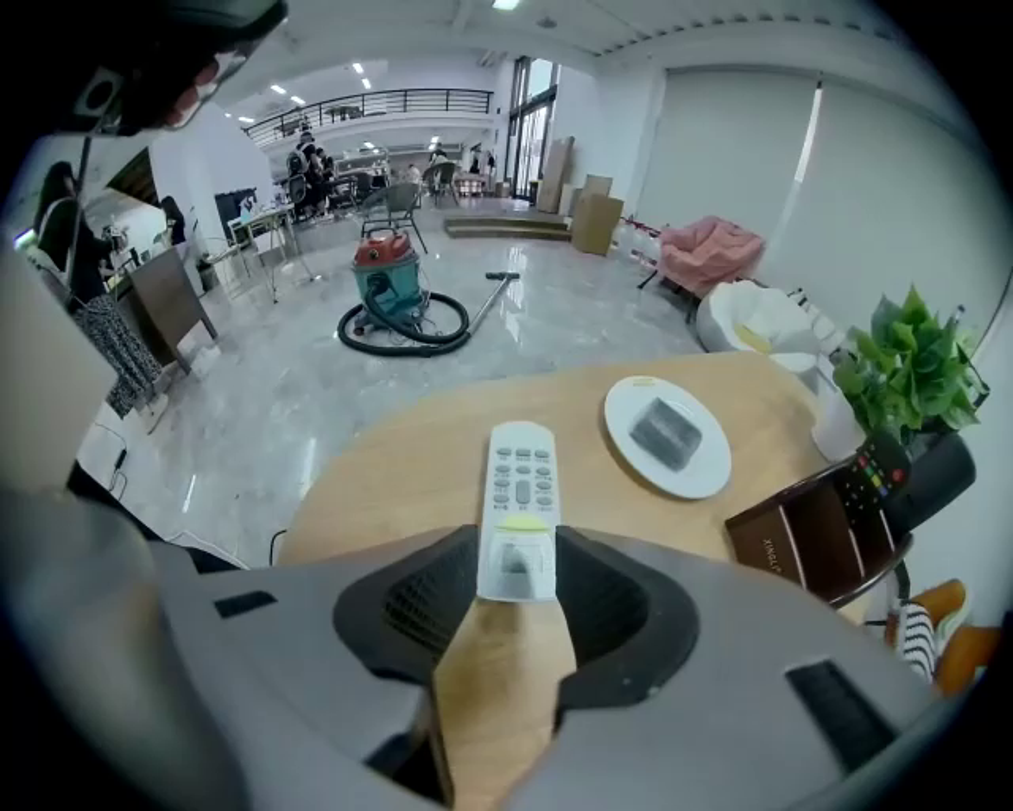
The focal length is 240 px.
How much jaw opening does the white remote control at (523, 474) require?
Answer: 0.05 m
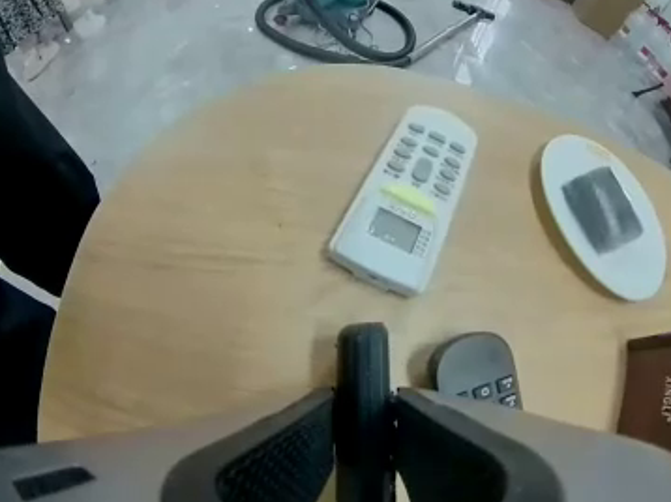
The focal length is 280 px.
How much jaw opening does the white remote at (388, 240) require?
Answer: 0.05 m
